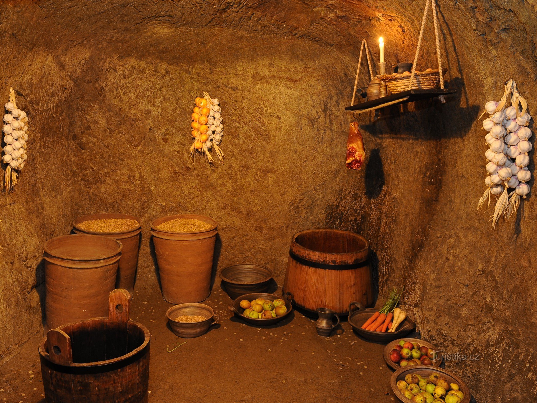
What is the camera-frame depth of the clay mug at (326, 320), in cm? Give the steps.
Edges: (326, 308), (326, 336)
Actual size parallel to the image plane ≈ 23.5 cm
Size in the image = 336 - 308 = 28 px
Focal length ≈ 450 px
Depth = focal length · actual size / size in the image = 450 · 23.5 / 28 = 377.7 cm
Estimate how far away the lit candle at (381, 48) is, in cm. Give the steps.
Edges: (380, 36), (382, 62)
Actual size parallel to the image plane ≈ 19.0 cm
Size in the image = √((382 - 380)² + (62 - 36)²) = 26 px
Depth = focal length · actual size / size in the image = 450 · 19.0 / 26 = 328.8 cm
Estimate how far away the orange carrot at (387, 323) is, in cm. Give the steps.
Edges: (391, 312), (381, 332)
Actual size parallel to the image plane ≈ 17.6 cm
Size in the image = √((391 - 381)² + (332 - 312)²) = 22 px
Depth = focal length · actual size / size in the image = 450 · 17.6 / 22 = 360.0 cm
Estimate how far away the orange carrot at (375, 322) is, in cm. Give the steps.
Edges: (385, 314), (369, 330)
Actual size parallel to the image plane ≈ 18.6 cm
Size in the image = √((385 - 369)² + (330 - 314)²) = 23 px
Depth = focal length · actual size / size in the image = 450 · 18.6 / 23 = 363.9 cm
